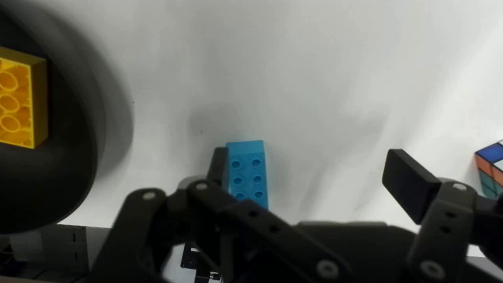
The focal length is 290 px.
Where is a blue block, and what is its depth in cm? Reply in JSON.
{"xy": [246, 154], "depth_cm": 21.2}
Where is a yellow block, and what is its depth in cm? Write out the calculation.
Position in the image: (23, 68)
Edges: (23, 53), (23, 147)
Span in the image = 147 − 53 = 94 px
Actual span ≈ 6.1 cm
Distance = focal length × actual span ÷ span in the image = 290 × 6.1 ÷ 94 = 18.8 cm
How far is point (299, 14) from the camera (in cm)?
19.7
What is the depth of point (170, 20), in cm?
19.8
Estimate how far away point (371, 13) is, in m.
0.20
